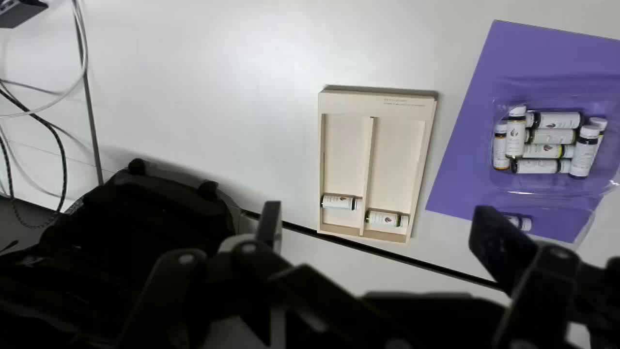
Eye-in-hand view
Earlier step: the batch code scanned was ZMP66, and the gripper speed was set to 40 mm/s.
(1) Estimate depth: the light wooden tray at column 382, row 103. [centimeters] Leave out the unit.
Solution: 57
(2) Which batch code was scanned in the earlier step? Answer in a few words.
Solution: Batch code ZMP66
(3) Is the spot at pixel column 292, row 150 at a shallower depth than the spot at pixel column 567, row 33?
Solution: No.
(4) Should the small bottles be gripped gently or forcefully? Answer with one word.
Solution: Gently
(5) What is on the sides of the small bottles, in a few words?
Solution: White labels with dark print
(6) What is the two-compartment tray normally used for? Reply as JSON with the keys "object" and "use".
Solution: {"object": "two-compartment tray", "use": "holding and sorting small items"}
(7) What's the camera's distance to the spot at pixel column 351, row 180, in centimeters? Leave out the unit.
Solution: 67
